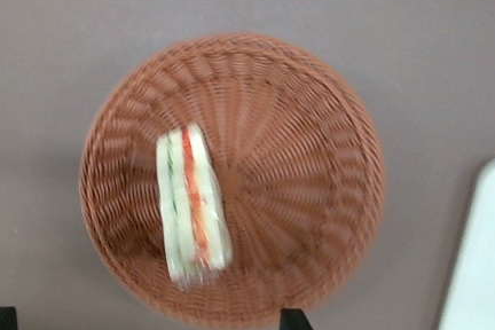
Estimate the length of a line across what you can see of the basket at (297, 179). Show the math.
Physical span ≈ 29.2 cm
Edge pixels: (97, 248), (367, 113)
Apparent span = sqrt((367 - 97)^2 + (248 - 113)^2) = 302 px
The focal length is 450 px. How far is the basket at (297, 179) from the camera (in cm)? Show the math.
Depth = focal length * physical span / apparent span = 450 * 29.2 / 302 = 43.5 cm
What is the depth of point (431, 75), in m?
0.452
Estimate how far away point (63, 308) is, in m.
0.523
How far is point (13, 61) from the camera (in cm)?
47.4
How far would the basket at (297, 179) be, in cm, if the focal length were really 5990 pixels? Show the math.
Depth = focal length * physical span / apparent span = 5990 * 29.2 / 302 = 579.2 cm
